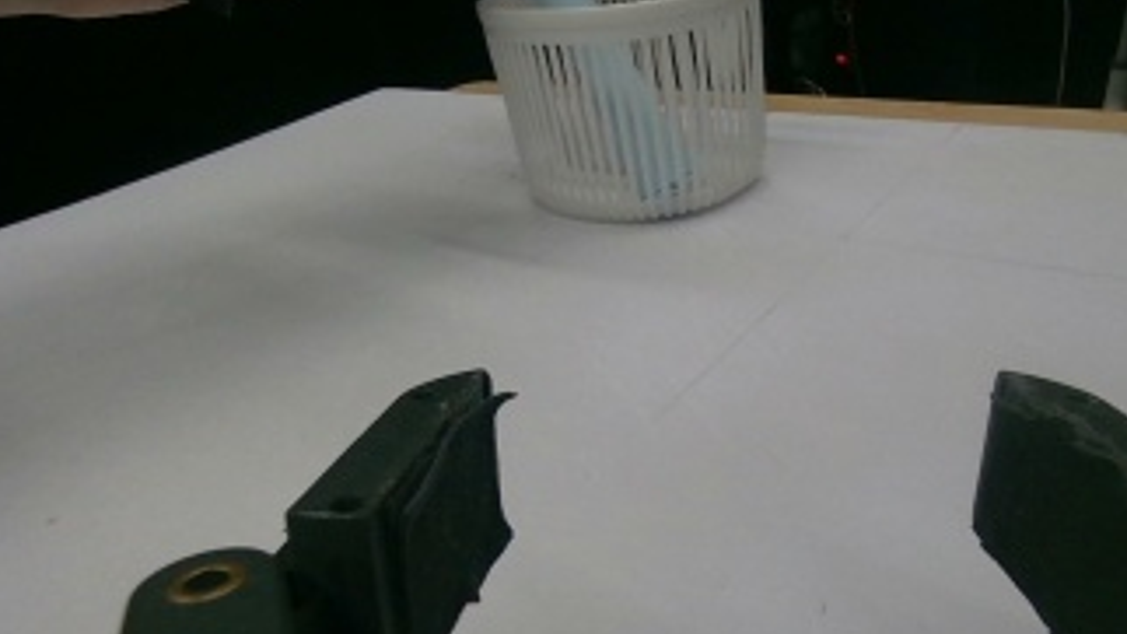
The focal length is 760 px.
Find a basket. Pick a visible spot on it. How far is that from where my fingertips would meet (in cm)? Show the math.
Where the fingertips would meet: at (738, 447), depth ≈ 11.2 cm
Basket: at (631, 75), depth ≈ 30.5 cm
Forward = object depth - fingertip depth = 30.5 - 11.2 = 19.3 cm
Right of the fingertips ≈ -2.7 cm
Down from the fingertips ≈ -13.8 cm
Total distance = sqrt(forward^2 + right^2 + down^2) = sqrt(19.3^2 + (-2.7)^2 + (-13.8)^2) = 23.9 cm
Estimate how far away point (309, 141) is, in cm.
53.8
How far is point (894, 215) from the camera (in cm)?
32.4
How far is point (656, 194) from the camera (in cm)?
33.9
